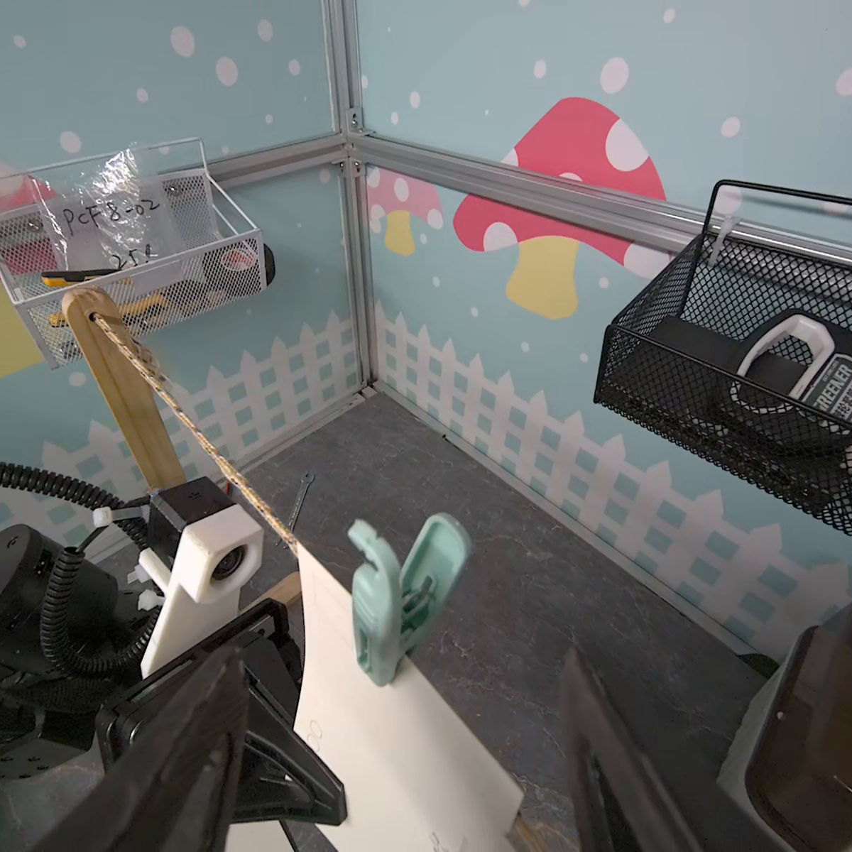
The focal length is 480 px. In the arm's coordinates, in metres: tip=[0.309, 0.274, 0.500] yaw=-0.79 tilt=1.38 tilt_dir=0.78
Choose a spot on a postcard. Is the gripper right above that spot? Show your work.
Postcard: pixel (390, 737)
Going straight down, the gripper lands at: (402, 840)
Offset right in the image ≈ -0.004 m
Offset up in the image ≈ 0.023 m
Image right, in the arm's axes = (cos(yaw), sin(yaw)) = (cos(-0.79), sin(-0.79)) = (0.704, -0.710)
Image up, in the arm's axes = (-sin(yaw), cos(yaw)) = (0.710, 0.704)
Move = offset right × image right + offset up × image up = -0.004 × (0.704, -0.710) + 0.023 × (0.710, 0.704) = (0.014, 0.019) m
Target = tip + move = (0.309, 0.274) + (0.014, 0.019) = (0.323, 0.293) m
Length of the move = √(0.014² + 0.019²) = 0.024 m
Lined up (within 0.02 m)? 0.024 ≥ 0.02, so no
